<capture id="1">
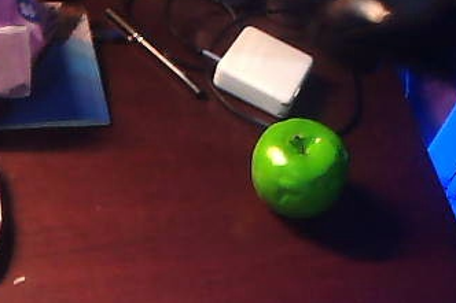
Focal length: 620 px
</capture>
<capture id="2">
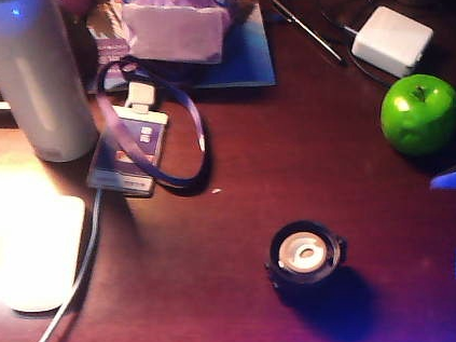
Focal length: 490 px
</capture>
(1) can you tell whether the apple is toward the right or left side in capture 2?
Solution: right
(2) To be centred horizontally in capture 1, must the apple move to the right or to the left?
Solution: left
